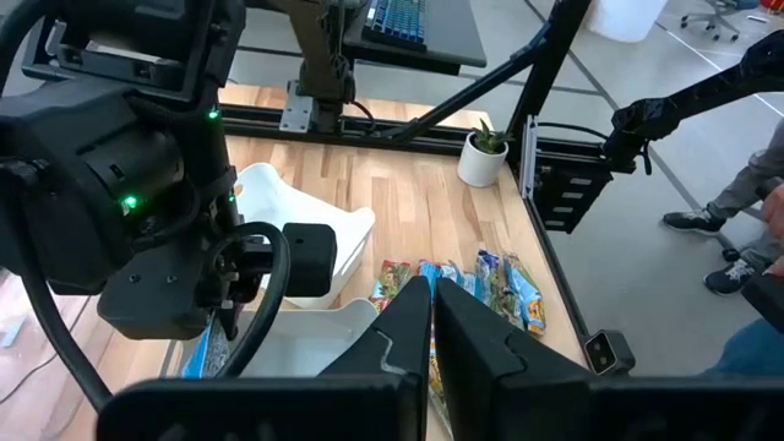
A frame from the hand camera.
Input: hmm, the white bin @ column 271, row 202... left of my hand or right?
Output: left
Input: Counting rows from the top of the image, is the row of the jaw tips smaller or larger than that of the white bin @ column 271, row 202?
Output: larger
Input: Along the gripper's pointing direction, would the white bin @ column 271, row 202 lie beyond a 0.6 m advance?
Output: no
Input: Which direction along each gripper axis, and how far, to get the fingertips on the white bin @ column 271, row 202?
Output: left by 0.173 m, down by 0.095 m, forward by 0.398 m
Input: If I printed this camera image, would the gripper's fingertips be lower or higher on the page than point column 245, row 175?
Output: lower
